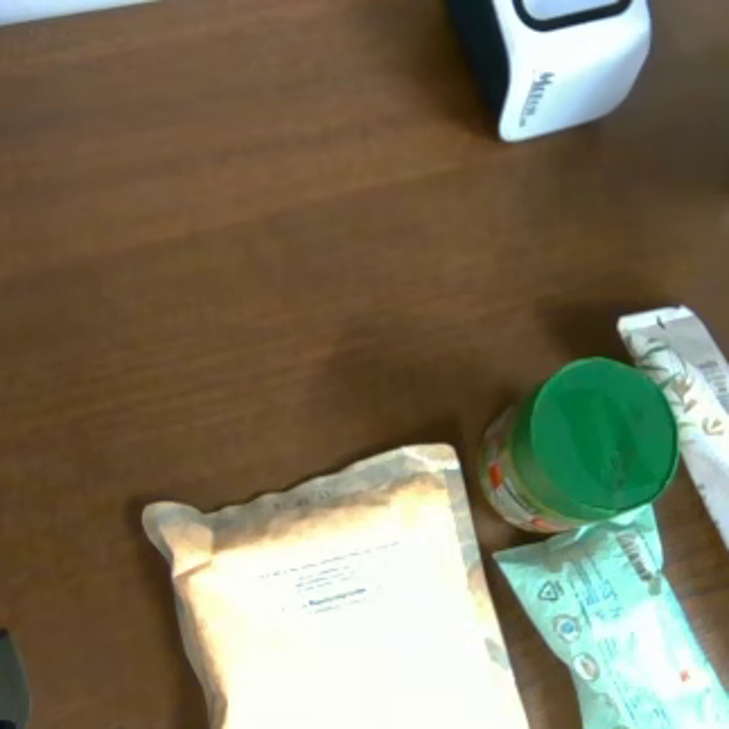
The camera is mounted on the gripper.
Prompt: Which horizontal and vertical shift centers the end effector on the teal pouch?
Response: 12.1 cm to the right and 19.5 cm down

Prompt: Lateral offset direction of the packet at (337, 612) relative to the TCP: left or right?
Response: Left

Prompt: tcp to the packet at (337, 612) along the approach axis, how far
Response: 18.1 cm

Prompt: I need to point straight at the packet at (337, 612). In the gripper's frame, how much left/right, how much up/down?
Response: 2.4 cm to the left and 15.2 cm down

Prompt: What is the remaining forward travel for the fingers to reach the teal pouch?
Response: 15.6 cm

